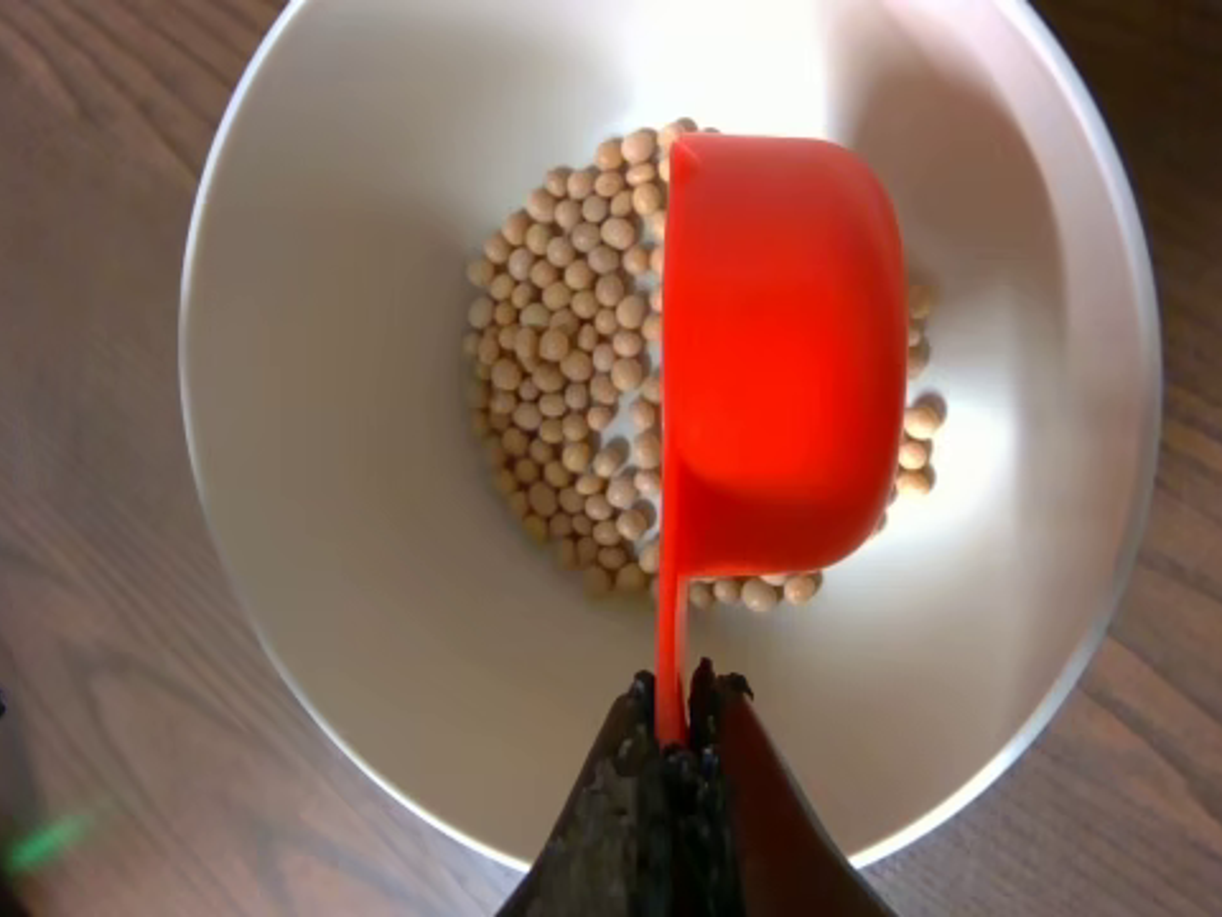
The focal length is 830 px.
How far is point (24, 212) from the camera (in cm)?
32.8
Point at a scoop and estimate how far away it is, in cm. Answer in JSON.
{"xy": [785, 309], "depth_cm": 9.1}
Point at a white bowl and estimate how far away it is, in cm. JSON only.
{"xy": [413, 103], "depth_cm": 16.2}
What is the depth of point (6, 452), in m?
0.354
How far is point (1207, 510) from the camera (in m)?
0.188
